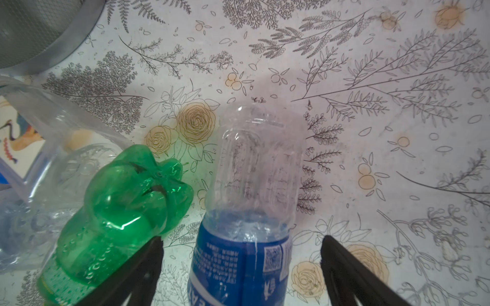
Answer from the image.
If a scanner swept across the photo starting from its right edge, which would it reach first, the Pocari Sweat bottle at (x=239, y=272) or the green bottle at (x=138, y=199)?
The Pocari Sweat bottle
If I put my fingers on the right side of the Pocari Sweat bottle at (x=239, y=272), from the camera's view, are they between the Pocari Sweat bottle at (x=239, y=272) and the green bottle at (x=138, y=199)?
No
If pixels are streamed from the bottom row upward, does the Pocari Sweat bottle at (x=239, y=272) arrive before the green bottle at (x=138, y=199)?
Yes
